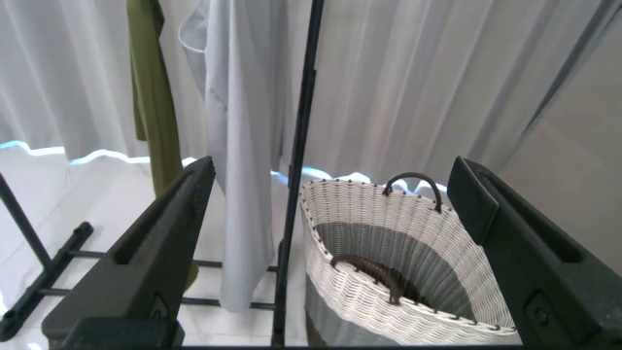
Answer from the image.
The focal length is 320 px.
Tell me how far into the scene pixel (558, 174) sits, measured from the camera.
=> 110.2 centimeters
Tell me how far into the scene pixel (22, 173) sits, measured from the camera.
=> 131.0 centimeters
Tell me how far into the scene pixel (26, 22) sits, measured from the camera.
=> 114.4 centimeters
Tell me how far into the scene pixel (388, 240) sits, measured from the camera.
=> 93.4 centimeters
